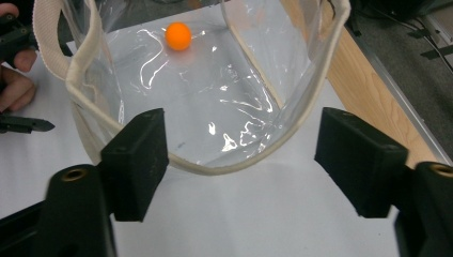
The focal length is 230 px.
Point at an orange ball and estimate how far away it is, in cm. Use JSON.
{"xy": [178, 34], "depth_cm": 35.3}
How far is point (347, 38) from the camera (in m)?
0.419
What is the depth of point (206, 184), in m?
0.306
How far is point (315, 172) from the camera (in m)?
0.315
